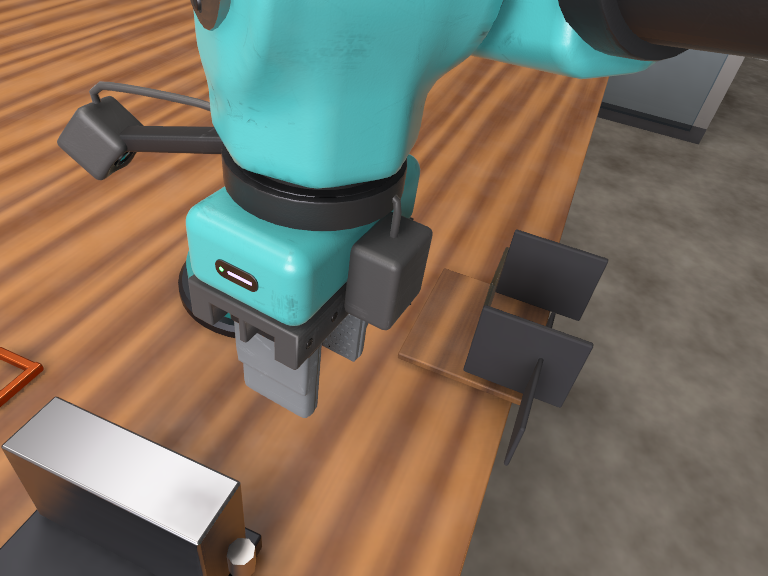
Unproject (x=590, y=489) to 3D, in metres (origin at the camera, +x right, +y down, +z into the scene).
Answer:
(0.472, 0.460, 1.317)

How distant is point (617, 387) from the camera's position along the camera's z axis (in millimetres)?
1558

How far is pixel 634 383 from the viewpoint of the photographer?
5.172 ft

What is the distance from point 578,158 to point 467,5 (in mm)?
768

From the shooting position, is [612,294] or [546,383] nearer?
[546,383]

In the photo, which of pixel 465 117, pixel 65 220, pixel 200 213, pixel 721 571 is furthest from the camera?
pixel 721 571

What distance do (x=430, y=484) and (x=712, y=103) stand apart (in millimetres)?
2848

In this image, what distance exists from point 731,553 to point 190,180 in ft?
4.342

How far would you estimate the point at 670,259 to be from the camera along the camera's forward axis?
2.037 m

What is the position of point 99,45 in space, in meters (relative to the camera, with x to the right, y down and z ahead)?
(-0.481, -0.410, 0.975)

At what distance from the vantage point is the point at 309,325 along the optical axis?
214 mm

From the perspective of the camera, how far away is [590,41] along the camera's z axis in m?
0.161

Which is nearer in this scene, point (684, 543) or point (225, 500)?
point (225, 500)

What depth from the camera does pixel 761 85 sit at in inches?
139.26

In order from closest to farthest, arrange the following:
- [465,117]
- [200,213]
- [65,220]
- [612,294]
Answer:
[200,213], [65,220], [465,117], [612,294]

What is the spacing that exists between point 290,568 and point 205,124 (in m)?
0.630

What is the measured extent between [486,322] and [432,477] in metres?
0.130

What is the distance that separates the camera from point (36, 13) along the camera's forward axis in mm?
1047

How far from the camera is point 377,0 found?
147 millimetres

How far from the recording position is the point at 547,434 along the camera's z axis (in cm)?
141.7

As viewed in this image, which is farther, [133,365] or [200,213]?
[133,365]

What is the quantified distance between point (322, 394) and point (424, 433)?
0.302ft

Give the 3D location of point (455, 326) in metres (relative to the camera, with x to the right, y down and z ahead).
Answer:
(0.069, 0.037, 0.560)
